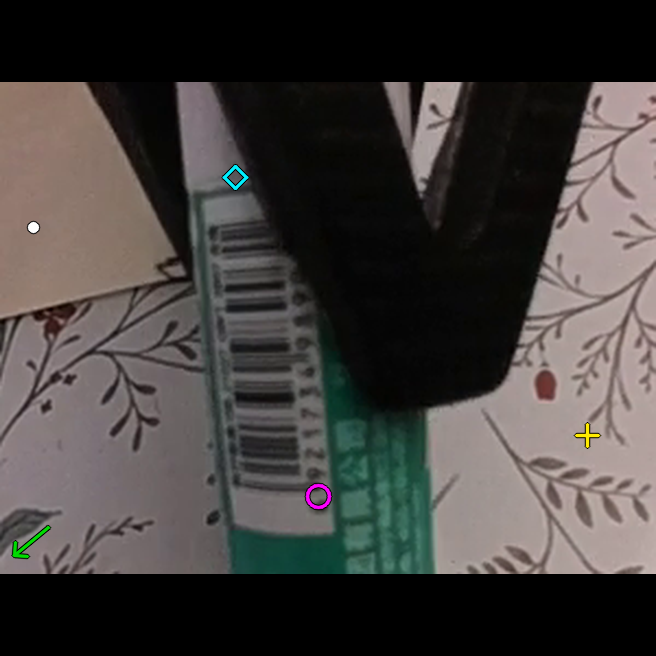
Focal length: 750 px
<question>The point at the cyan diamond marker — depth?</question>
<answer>0.065m</answer>
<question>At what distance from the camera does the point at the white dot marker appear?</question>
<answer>0.244m</answer>
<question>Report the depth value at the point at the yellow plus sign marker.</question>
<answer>0.173m</answer>
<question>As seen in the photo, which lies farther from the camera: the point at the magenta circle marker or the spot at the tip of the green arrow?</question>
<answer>the spot at the tip of the green arrow</answer>
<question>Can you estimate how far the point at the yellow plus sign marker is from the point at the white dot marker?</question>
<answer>0.190m</answer>
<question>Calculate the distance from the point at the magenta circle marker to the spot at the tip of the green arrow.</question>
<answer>0.147m</answer>
